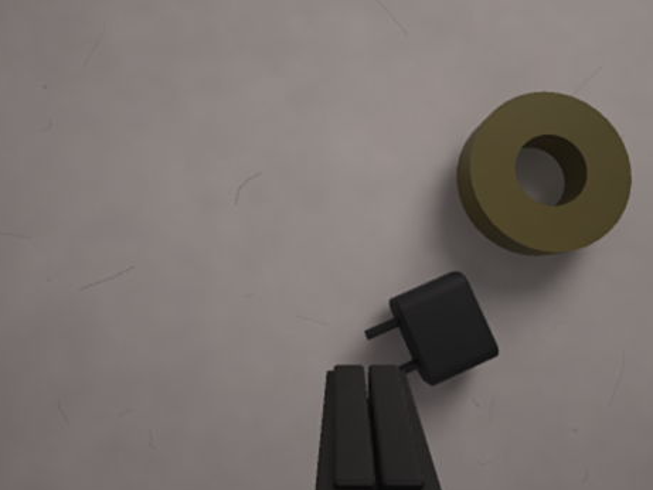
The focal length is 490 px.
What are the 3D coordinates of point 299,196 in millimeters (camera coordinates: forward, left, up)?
(223, 12, 23)

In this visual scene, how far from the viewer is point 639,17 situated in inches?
9.46

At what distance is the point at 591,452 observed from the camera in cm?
21.6

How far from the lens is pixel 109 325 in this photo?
0.214 metres

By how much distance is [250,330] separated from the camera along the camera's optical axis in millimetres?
216

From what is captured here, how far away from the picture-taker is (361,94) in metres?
0.230

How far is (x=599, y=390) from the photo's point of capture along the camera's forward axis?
0.720 feet

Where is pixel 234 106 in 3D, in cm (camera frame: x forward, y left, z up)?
(22.6, 4.3, 6.5)

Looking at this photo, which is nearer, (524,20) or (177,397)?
(177,397)

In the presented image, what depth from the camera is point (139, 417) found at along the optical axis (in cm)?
21.0

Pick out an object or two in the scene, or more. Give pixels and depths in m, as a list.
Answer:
- charger (441, 329): 0.198 m

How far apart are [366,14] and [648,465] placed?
242 mm

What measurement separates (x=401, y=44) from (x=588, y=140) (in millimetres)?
96

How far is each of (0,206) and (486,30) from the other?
24.1cm

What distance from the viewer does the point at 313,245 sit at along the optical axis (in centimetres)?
22.1

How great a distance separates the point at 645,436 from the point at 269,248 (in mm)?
186
